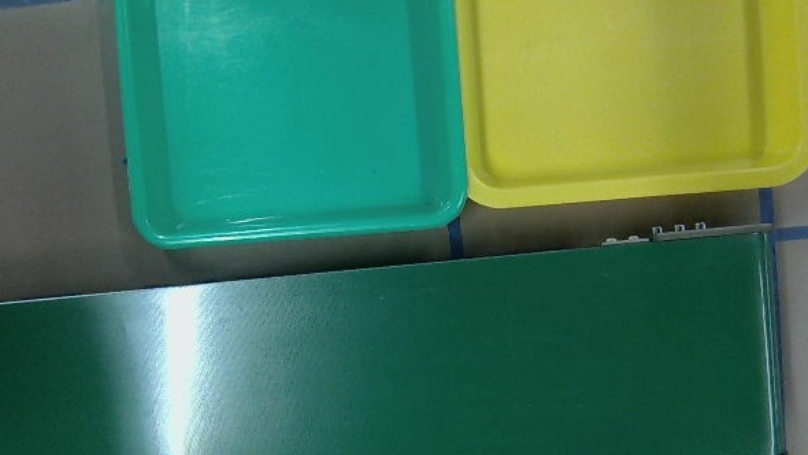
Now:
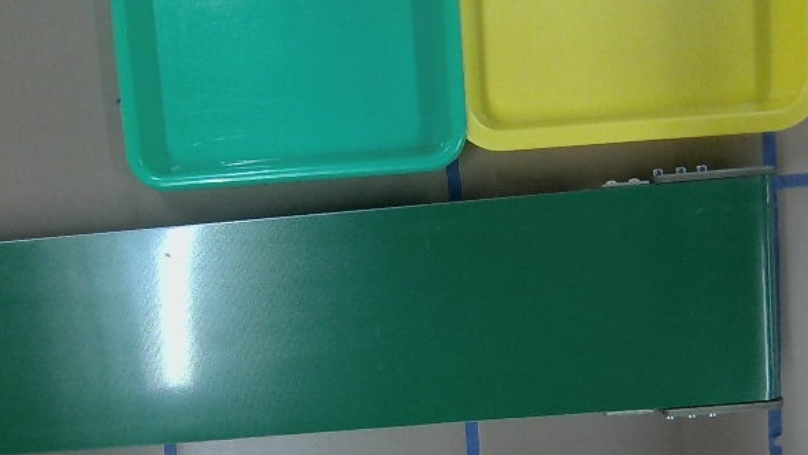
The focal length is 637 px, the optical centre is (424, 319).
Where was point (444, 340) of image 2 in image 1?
[448, 397]
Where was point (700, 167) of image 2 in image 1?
[699, 225]
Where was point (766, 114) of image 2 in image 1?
[762, 170]
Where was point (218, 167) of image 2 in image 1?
[223, 225]
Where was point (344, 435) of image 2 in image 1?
out of view
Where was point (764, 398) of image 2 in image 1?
[770, 453]
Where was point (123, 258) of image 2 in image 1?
[130, 318]
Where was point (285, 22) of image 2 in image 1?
[290, 85]
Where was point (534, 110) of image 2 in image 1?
[534, 167]
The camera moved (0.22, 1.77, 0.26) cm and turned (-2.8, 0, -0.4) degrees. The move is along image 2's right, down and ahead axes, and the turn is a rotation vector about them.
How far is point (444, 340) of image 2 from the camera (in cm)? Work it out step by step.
Same point in image 1: (448, 397)
Lens distortion: small
Without the rotation = (448, 397) rotated by (2.8, 0, 0.4) degrees = (447, 366)
Shift in y = 366 - 340 = 26 px
Pixels from centre = 366 - 319 = 47 px
Depth = (focal length * move down - pixels from centre * move ahead) / shift = (637 * 1.77 - 47 * 0.26) / 26 = (1127.49 - 12.22) / 26 = 1115.27 / 26 = 42.9 cm
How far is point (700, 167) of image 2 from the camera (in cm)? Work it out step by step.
Same point in image 1: (699, 225)
Lens distortion: small
Without the rotation = (699, 225) rotated by (2.8, 0, 0.4) degrees = (702, 195)
Shift in y = 195 - 167 = 28 px
Pixels from centre = 195 - 319 = -124 px
Depth = (focal length * move down - pixels from centre * move ahead) / shift = (637 * 1.77 - (-124) * 0.26) / 28 = (1127.49 - (-32.24)) / 28 = 1159.73 / 28 = 41.4 cm
